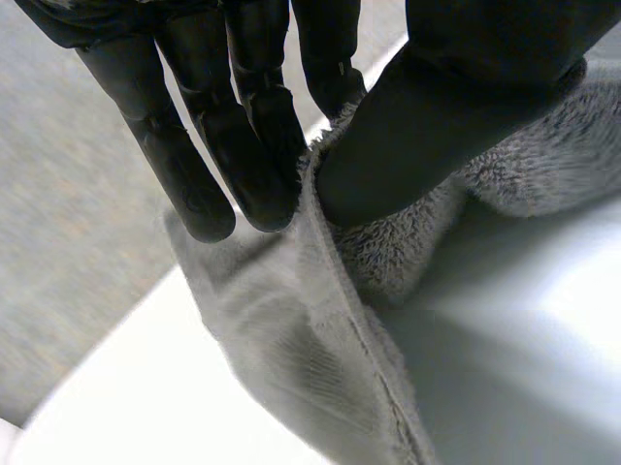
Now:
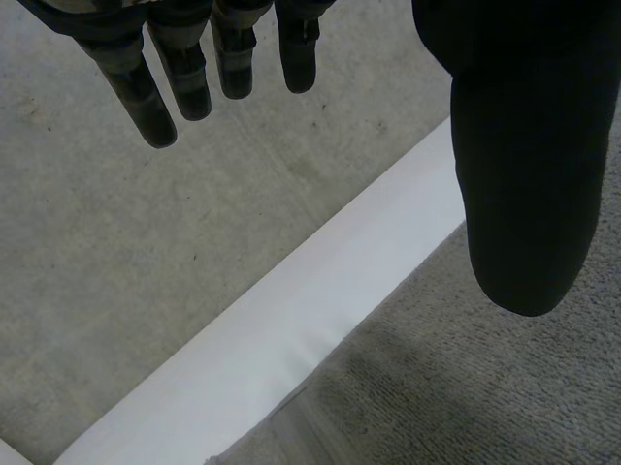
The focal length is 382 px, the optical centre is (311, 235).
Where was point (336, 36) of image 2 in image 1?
out of view
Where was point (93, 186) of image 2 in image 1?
[25, 132]
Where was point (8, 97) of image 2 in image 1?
out of view
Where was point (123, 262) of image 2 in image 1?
[73, 211]
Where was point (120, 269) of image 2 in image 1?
[71, 219]
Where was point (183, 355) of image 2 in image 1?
[150, 299]
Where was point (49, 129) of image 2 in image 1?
out of view
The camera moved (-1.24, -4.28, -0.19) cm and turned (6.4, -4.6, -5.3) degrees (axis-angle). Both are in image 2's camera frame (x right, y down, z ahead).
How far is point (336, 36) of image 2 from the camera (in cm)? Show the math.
Same point in image 1: out of view, so can't triangulate
Estimated depth ~ 69.1 cm
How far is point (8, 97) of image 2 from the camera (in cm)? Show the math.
Same point in image 1: out of view, so can't triangulate
Estimated depth ~ 52.0 cm
